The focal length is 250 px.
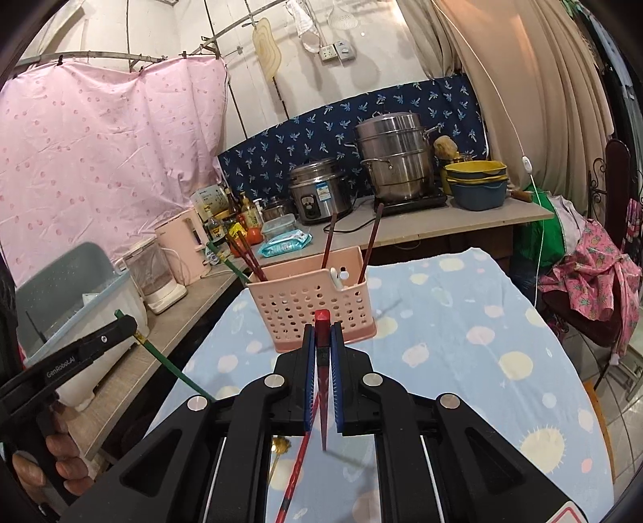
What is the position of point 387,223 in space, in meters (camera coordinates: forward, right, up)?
(0.842, 0.225, 0.165)

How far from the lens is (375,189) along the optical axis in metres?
0.92

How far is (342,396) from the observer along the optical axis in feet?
0.23

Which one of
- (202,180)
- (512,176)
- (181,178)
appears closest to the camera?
(512,176)

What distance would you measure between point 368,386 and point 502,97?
1281 mm

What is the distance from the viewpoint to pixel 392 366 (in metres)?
0.34

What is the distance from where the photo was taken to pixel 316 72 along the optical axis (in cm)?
104.8

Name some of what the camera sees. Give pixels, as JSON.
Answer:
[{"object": "red chopstick", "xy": [323, 386]}]

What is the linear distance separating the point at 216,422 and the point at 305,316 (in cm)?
33.8

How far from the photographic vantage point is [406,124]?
0.73 meters

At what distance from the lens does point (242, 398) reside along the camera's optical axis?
6.5 centimetres

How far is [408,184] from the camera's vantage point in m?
0.83

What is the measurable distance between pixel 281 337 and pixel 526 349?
40.6cm

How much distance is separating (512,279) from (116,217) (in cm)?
160.8

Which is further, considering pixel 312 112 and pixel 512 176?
pixel 312 112

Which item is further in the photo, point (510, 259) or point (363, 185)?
point (363, 185)

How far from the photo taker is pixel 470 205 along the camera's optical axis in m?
0.72

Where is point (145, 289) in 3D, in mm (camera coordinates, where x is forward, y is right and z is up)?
(670, -587, -61)
